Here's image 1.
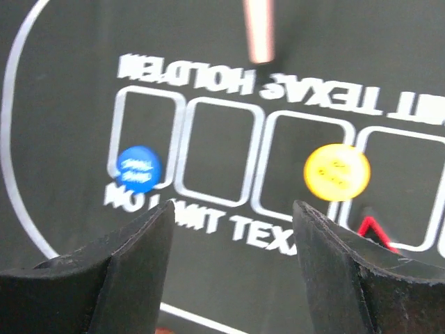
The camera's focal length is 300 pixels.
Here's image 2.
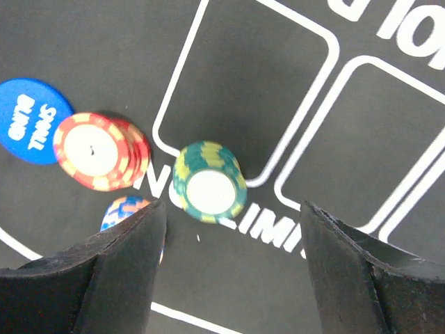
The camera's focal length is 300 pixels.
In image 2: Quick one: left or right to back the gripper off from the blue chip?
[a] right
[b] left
[a]
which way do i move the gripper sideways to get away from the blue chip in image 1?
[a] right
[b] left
[a]
